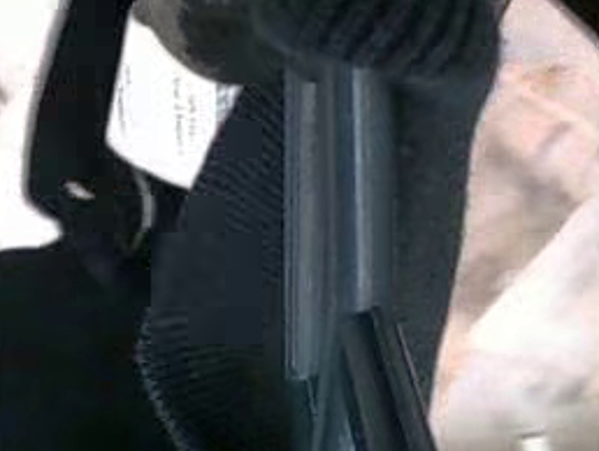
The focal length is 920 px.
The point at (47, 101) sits 207 mm from the camera.
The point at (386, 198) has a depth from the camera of 100 mm.
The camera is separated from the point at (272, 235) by 125 mm.
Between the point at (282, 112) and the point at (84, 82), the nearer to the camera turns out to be the point at (282, 112).
